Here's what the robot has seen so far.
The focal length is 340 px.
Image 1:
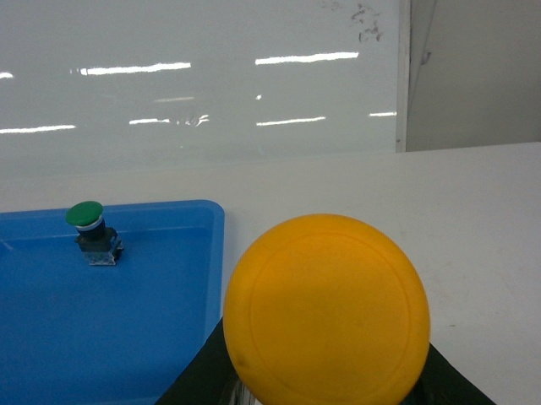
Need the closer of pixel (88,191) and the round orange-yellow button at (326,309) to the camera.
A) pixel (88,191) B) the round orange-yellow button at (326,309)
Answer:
B) the round orange-yellow button at (326,309)
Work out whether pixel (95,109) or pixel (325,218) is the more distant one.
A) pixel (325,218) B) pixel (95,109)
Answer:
B) pixel (95,109)
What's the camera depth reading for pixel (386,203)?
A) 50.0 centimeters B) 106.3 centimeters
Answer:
A) 50.0 centimeters
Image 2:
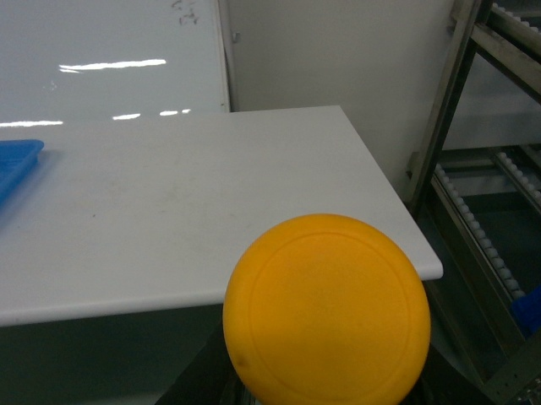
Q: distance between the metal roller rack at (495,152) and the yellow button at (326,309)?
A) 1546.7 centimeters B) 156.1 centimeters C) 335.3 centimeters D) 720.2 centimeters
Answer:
B) 156.1 centimeters
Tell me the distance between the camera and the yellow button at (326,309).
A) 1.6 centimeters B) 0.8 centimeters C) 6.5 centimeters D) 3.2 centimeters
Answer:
C) 6.5 centimeters
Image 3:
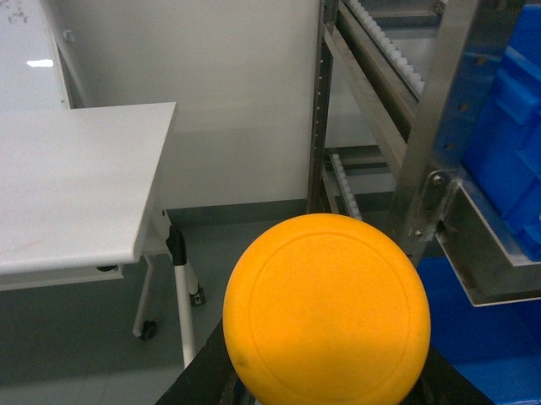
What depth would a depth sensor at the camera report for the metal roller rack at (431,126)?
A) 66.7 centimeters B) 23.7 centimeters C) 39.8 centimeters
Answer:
C) 39.8 centimeters
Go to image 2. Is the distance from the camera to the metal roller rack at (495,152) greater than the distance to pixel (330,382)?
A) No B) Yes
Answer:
B) Yes
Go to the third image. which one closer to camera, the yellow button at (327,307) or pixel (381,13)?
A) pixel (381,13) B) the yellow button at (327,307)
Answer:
B) the yellow button at (327,307)
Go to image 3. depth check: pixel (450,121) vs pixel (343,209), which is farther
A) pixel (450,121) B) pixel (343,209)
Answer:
B) pixel (343,209)
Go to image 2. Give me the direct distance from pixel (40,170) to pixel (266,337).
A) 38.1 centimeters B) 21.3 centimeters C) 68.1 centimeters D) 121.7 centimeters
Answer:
C) 68.1 centimeters
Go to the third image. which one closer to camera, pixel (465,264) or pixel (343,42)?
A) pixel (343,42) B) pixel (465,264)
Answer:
B) pixel (465,264)
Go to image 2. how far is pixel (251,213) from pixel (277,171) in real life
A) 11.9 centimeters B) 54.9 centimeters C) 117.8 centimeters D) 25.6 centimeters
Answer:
A) 11.9 centimeters
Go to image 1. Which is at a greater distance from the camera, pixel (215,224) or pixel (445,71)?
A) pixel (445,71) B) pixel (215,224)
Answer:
A) pixel (445,71)
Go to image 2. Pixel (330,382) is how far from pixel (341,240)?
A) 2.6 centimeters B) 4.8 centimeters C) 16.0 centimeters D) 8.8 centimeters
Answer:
A) 2.6 centimeters
